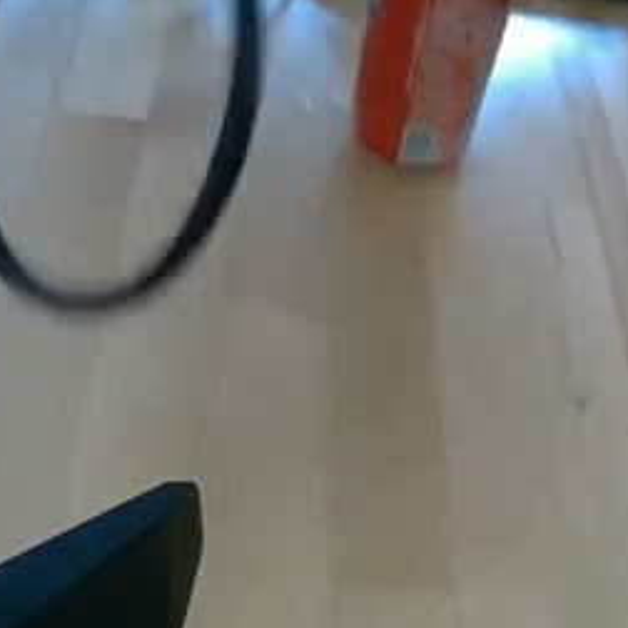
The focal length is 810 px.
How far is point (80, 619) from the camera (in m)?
0.08
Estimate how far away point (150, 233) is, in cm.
36.8
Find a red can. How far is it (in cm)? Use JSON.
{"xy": [437, 26], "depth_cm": 35.5}
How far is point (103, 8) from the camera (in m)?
0.45
